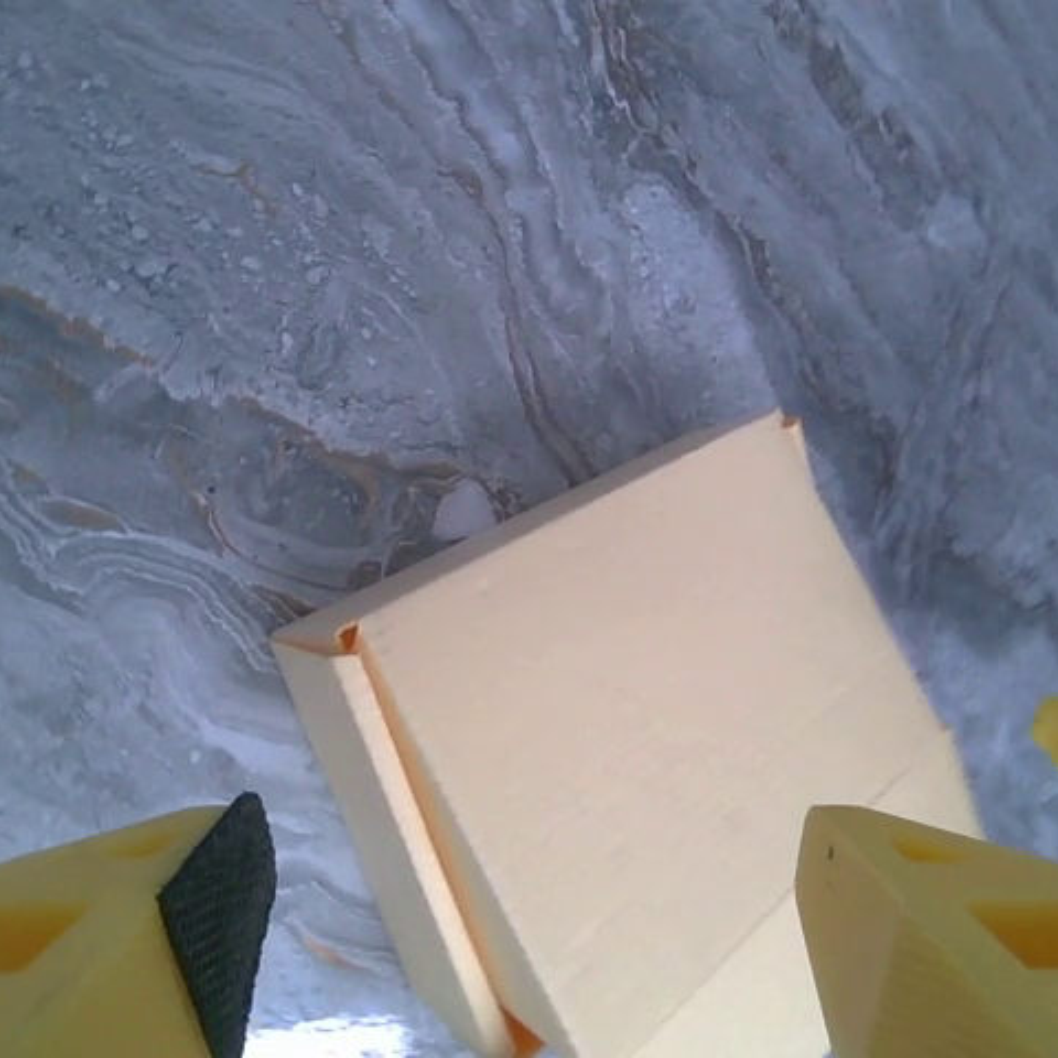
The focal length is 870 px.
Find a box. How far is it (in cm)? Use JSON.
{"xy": [638, 706], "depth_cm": 19.5}
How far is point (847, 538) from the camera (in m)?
0.330
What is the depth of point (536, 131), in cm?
25.0
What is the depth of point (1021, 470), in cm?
41.4
